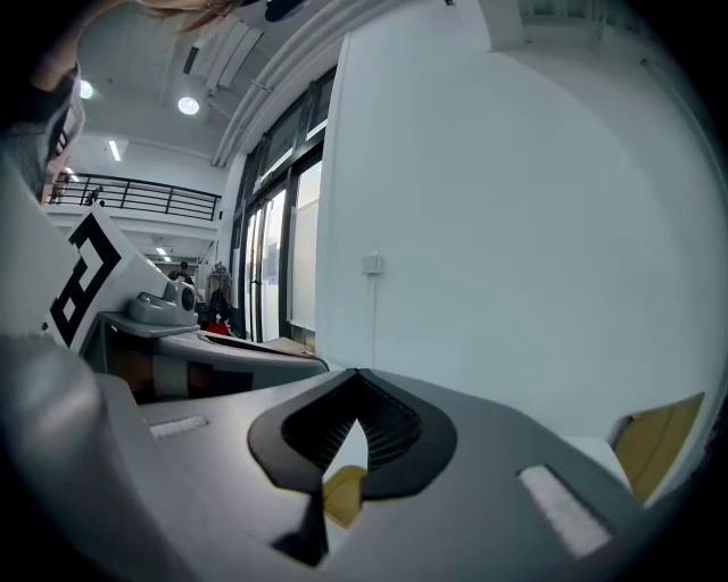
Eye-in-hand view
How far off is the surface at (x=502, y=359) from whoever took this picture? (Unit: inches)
16.7 inches.
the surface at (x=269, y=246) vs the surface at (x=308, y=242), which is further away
The surface at (x=269, y=246).
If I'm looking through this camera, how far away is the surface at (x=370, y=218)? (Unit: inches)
28.9 inches.
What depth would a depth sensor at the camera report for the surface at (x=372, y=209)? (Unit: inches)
28.5 inches.
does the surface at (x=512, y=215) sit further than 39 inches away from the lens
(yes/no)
No.
